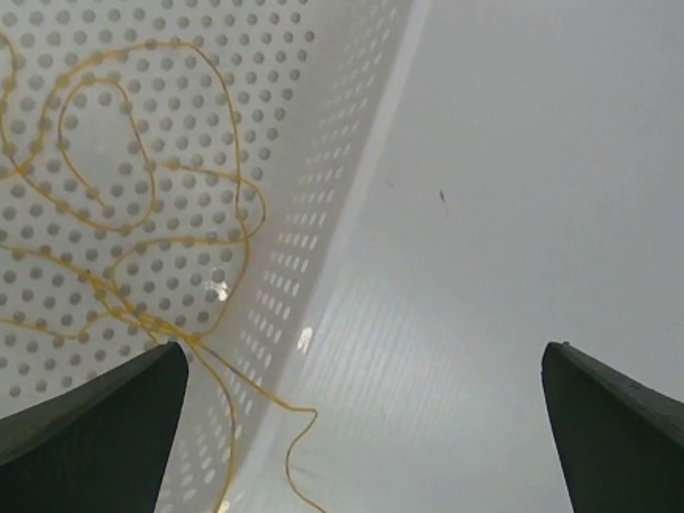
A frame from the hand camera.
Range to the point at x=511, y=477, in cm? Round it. The depth is 39 cm.
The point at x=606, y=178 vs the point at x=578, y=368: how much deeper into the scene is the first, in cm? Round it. That's about 28 cm.
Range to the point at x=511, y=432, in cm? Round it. I'd say 39 cm.
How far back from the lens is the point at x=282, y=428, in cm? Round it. 35 cm.
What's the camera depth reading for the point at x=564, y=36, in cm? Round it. The depth is 40 cm.
